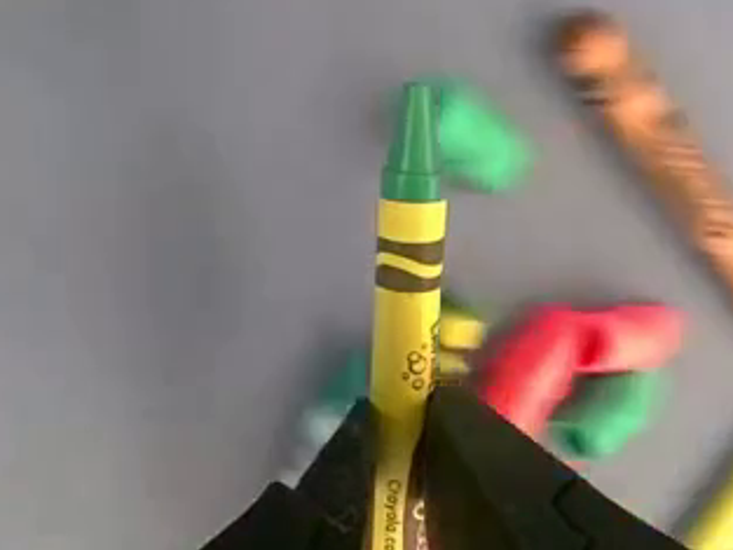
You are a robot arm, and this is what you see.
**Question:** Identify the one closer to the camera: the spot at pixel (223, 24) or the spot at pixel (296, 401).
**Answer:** The spot at pixel (223, 24).

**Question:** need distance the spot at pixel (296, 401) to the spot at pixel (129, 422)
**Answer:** 2.7 centimeters.

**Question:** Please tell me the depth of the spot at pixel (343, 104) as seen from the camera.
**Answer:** 11.3 centimeters.

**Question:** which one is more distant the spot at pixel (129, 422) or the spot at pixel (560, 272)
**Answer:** The spot at pixel (560, 272).

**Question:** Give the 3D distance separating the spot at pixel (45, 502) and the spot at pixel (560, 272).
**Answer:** 9.5 centimeters.

